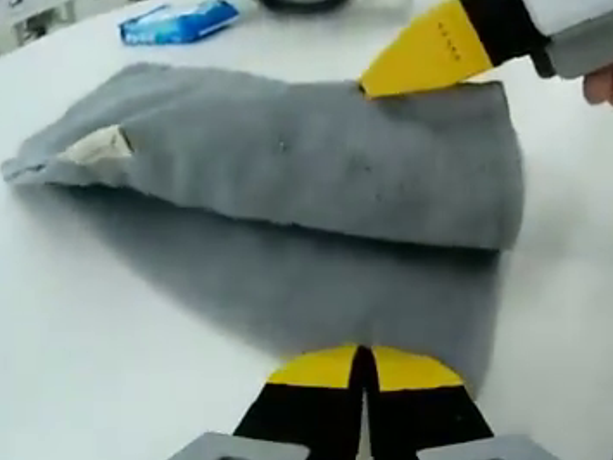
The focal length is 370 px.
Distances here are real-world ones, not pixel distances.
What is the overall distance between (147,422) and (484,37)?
17.3 cm

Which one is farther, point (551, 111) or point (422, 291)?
point (551, 111)

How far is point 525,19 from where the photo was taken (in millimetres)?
82

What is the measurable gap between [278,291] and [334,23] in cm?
45.5

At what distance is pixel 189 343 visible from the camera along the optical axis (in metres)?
0.136

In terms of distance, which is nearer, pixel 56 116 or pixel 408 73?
pixel 408 73

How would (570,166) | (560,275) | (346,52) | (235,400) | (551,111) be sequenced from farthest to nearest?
(346,52), (551,111), (570,166), (560,275), (235,400)

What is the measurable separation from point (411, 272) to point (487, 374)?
56 millimetres

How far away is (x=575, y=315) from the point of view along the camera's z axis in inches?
5.06

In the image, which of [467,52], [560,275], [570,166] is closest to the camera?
[467,52]

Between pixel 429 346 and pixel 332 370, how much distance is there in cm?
5.4

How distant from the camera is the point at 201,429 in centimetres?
11.1

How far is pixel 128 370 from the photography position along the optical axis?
127mm

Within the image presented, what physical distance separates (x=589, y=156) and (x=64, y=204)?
37.3cm

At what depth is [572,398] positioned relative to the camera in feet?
0.339

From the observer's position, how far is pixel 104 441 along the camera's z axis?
0.104 m

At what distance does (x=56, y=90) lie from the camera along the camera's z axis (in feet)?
1.173

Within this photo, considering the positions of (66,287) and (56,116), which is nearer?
(66,287)

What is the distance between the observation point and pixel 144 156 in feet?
0.530

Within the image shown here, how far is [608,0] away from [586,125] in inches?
10.08

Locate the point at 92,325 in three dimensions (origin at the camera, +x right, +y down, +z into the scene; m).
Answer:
(-0.097, 0.044, 0.140)

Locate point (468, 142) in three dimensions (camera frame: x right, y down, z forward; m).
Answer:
(0.061, -0.033, 0.126)

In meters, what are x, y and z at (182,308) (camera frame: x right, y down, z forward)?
(-0.053, 0.034, 0.148)
